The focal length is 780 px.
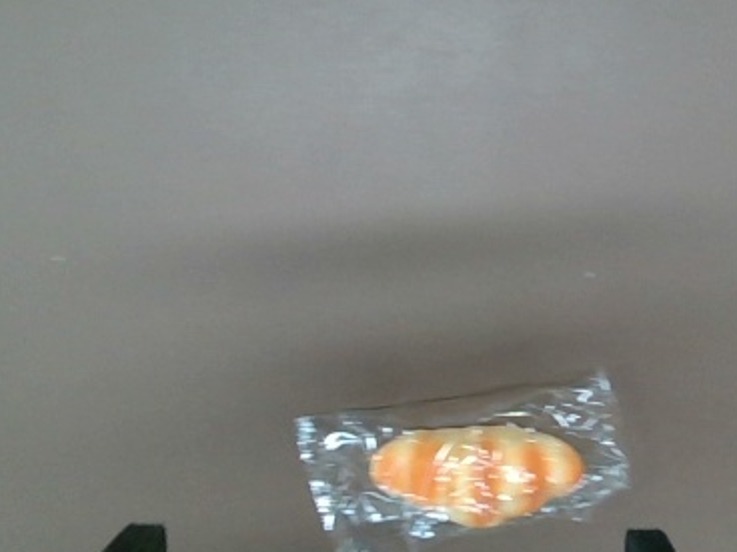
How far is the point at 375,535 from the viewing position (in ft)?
1.650

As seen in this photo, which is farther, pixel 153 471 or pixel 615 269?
pixel 153 471

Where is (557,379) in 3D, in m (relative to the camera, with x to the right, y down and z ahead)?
(0.122, 0.067, 0.494)

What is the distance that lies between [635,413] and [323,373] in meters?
0.204

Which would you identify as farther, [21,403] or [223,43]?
[21,403]

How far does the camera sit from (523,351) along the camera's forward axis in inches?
19.39

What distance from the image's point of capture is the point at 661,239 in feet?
1.554

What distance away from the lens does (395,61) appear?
466 millimetres

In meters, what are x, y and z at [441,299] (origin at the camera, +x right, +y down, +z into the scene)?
(0.047, 0.014, 0.490)

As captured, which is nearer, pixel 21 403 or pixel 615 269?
pixel 615 269

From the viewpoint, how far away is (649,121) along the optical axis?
1.514ft

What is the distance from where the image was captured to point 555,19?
455mm

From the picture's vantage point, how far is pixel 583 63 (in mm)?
458

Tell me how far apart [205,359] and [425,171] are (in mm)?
184

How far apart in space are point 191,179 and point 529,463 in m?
0.271

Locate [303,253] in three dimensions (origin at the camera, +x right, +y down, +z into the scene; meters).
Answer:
(-0.040, -0.015, 0.492)

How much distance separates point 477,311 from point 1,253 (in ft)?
0.980

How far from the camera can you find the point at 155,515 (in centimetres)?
52.9

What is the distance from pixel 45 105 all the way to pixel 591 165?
13.17 inches

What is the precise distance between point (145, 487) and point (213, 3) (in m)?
0.310

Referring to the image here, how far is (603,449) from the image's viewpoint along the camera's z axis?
1.600ft
